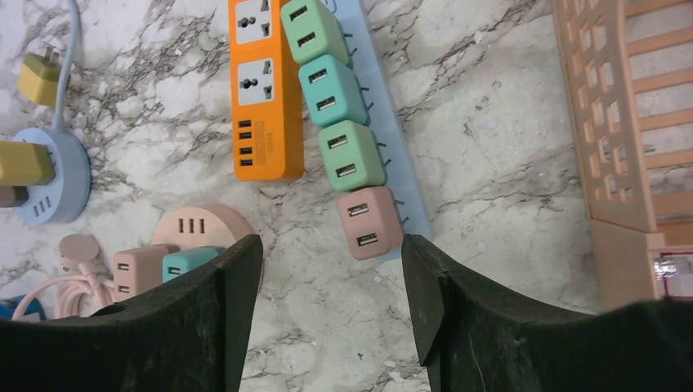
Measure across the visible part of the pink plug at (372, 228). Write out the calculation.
Real span ~ 4.0 cm
Edge pixels: (361, 189), (381, 255)
Span in pixels = sqrt((381 - 361)**2 + (255 - 189)**2) = 69 px
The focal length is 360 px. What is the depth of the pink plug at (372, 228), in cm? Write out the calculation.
Depth = focal length * real span / span in pixels = 360 * 4.0 / 69 = 20.9 cm
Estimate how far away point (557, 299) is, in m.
0.237
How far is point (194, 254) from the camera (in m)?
0.268
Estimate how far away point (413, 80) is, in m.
0.266
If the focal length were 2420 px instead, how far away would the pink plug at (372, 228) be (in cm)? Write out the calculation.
Depth = focal length * real span / span in pixels = 2420 * 4.0 / 69 = 140.3 cm
